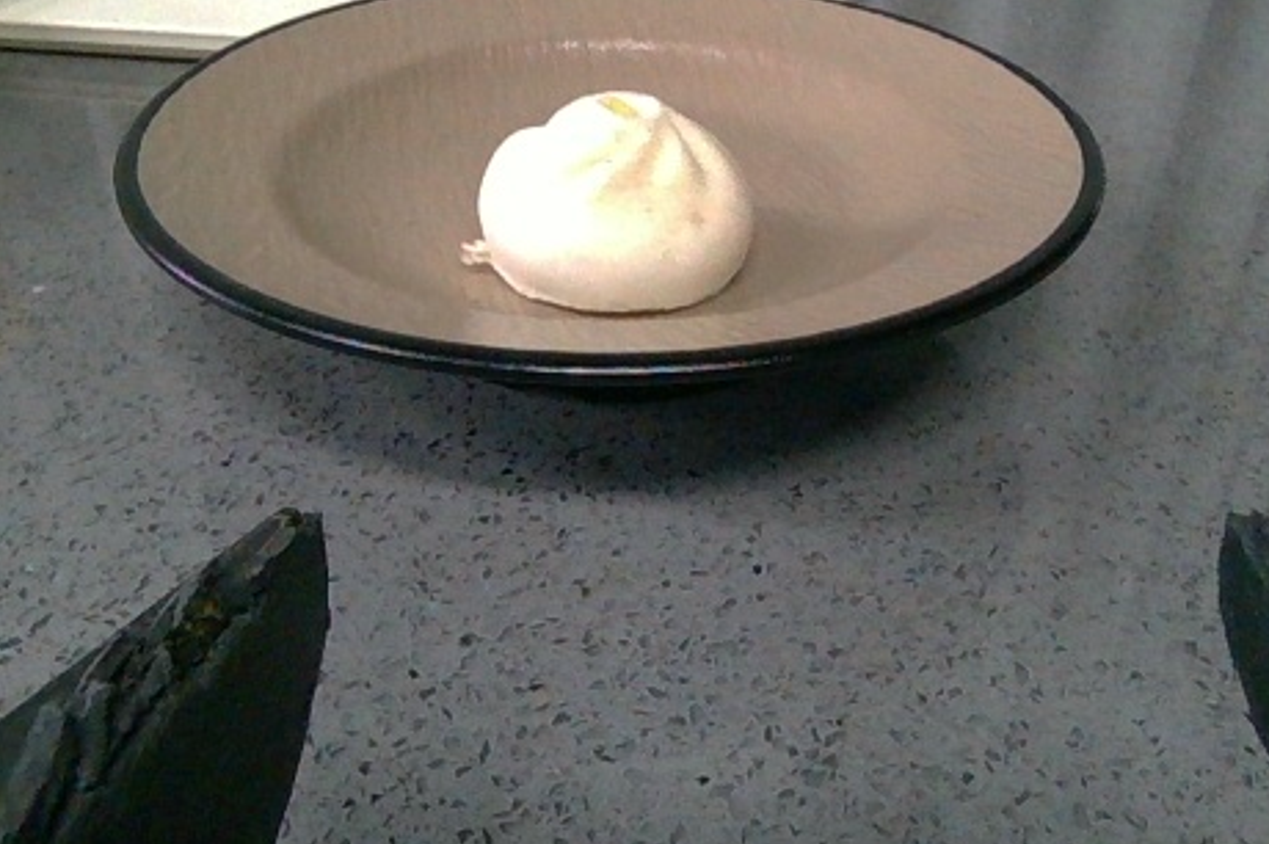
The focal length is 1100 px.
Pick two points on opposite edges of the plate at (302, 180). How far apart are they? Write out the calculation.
Actual size ≈ 20.4 cm
Opposite edges: (117, 180), (1102, 180)
Apparent size = 1102 − 117 = 985 px
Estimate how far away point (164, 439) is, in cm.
23.0
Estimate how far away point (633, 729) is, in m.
0.169
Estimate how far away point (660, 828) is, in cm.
15.5
